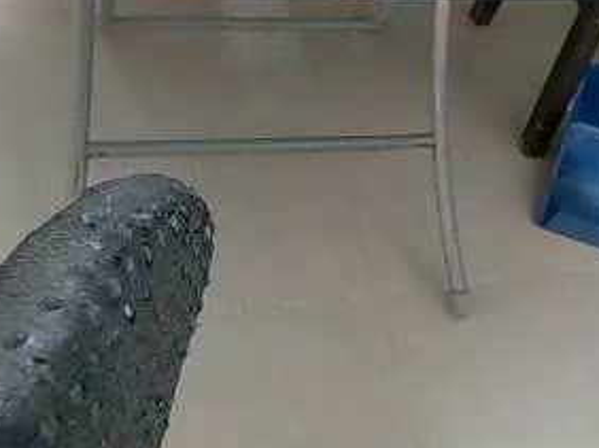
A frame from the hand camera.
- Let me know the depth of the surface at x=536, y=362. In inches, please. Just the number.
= 36.4
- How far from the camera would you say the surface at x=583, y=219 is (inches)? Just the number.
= 39.8
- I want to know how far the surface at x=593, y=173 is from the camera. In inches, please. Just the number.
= 41.6
